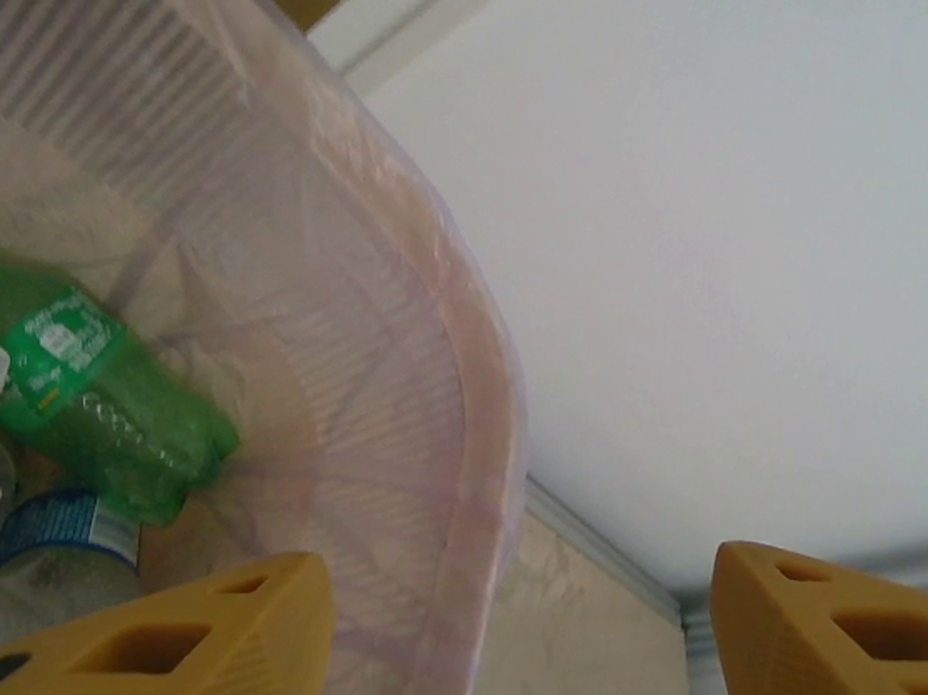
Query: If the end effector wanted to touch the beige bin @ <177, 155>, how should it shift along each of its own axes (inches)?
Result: 5.1 in left, 1.0 in up, 7.1 in forward.
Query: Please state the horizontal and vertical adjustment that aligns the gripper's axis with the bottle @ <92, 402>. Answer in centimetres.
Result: 17.4 cm left, 6.9 cm down.
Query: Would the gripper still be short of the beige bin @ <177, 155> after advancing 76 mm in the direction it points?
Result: Yes.
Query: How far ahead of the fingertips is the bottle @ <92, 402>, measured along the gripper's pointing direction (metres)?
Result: 0.155 m.
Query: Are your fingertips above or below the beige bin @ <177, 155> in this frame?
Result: Below.
